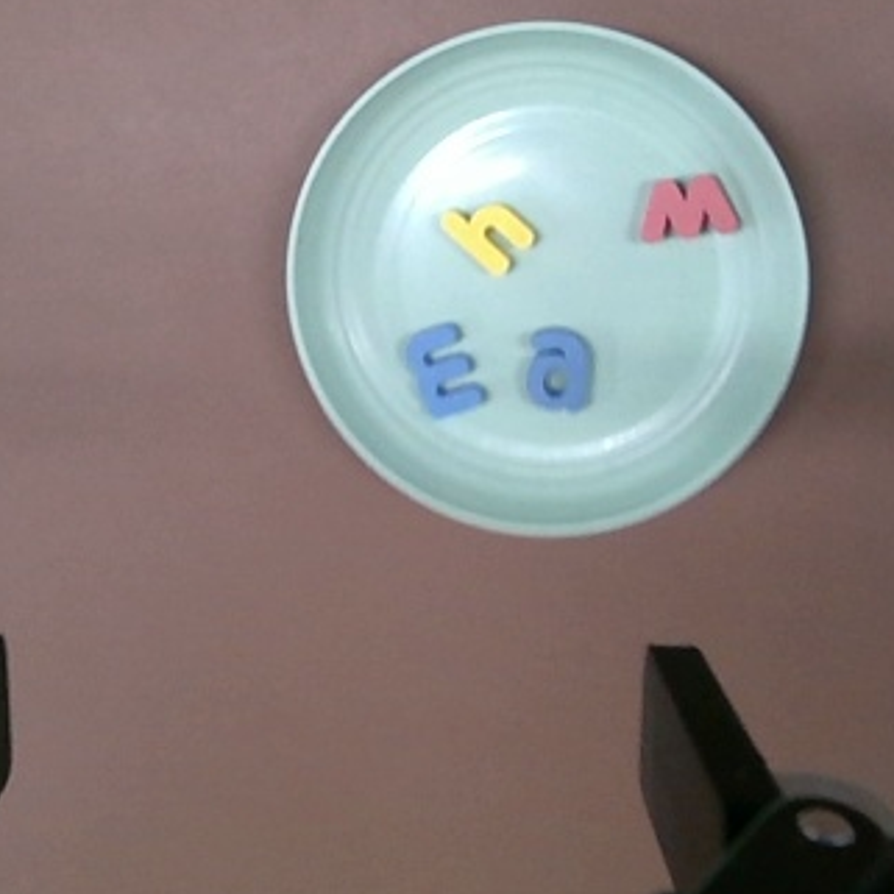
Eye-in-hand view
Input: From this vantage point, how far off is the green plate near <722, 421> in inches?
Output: 16.4 inches
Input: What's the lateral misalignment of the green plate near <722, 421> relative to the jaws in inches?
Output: right 5.4 inches
